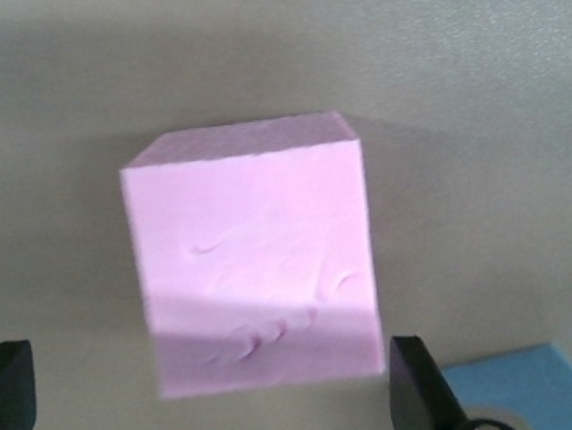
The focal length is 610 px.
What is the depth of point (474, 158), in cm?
20.8
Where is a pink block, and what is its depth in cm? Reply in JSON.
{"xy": [252, 252], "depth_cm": 15.4}
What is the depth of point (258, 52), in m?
0.205
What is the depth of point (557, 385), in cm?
19.5
